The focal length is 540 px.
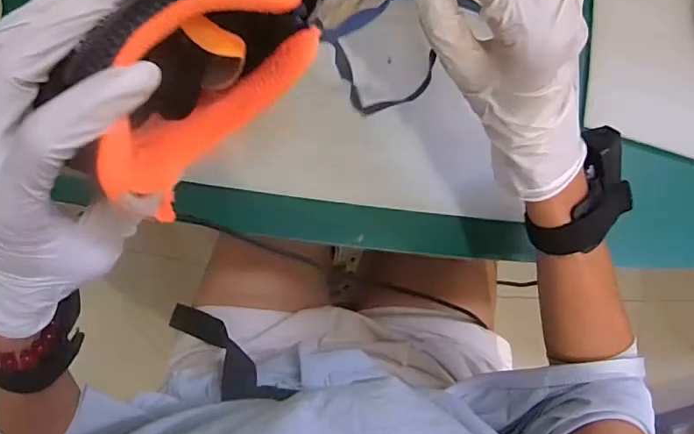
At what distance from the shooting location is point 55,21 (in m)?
0.177

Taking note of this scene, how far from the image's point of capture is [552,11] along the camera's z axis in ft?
0.763

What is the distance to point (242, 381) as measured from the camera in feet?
1.507

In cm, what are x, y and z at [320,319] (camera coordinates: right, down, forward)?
(-2.8, 11.6, 59.8)

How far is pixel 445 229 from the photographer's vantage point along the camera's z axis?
1.503 ft

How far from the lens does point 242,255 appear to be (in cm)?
59.0

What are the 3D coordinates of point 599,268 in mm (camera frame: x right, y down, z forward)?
(170, 40, 334)

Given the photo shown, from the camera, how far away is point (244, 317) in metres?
0.597

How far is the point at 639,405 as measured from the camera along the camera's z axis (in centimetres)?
31.4

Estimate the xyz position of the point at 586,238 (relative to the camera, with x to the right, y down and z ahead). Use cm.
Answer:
(15.5, 1.8, 32.5)

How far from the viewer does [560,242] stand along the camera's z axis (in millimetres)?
327

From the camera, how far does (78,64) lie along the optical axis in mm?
180

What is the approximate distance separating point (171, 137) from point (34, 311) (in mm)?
107
